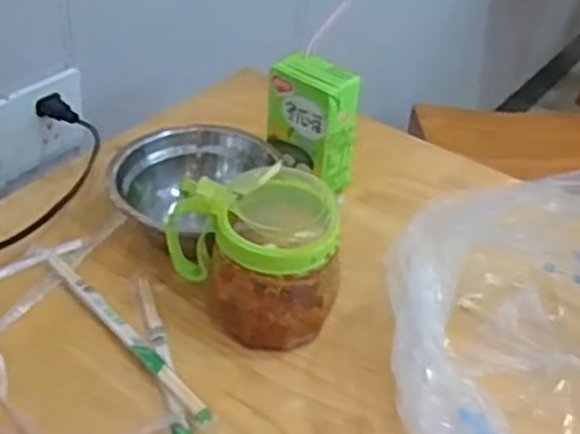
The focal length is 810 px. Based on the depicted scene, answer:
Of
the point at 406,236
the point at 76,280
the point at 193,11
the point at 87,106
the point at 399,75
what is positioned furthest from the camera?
the point at 399,75

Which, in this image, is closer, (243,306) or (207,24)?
(243,306)

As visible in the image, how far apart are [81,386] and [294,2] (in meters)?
0.697

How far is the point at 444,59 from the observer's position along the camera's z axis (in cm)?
171.0

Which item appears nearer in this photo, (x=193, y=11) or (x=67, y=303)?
(x=67, y=303)

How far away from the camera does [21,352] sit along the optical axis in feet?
1.736

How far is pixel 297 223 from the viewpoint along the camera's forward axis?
521 millimetres

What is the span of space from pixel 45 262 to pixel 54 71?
0.262 meters

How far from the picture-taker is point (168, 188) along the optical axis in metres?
0.636

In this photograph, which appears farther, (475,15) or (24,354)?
(475,15)

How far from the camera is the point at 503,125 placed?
1.467 meters

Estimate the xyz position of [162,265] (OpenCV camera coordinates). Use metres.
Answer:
(-0.095, 0.036, 0.612)

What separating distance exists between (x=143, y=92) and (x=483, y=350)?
0.510m

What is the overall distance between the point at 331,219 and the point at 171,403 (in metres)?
0.151

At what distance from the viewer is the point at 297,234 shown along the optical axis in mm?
519

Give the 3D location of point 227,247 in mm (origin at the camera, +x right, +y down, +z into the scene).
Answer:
(-39, 19, 508)

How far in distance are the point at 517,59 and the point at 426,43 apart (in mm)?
492

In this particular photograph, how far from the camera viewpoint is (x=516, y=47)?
200.9cm

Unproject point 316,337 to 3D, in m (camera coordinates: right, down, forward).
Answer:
(0.018, 0.082, 0.564)

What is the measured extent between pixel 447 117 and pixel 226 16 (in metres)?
0.599

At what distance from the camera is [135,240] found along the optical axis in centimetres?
62.9

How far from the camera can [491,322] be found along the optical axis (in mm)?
580

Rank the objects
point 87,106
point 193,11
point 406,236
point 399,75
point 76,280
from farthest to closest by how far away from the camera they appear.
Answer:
1. point 399,75
2. point 193,11
3. point 87,106
4. point 76,280
5. point 406,236
